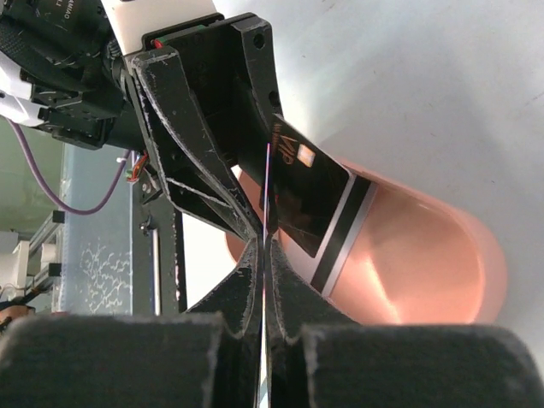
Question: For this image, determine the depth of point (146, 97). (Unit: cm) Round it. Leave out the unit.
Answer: 18

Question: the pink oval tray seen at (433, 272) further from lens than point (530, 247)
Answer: Yes.

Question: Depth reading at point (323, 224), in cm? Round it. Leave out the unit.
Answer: 19

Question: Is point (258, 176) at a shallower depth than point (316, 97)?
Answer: Yes.

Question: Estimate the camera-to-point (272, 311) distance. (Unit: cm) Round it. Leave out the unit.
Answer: 8

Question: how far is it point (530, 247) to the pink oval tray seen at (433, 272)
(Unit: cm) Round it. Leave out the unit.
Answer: 5

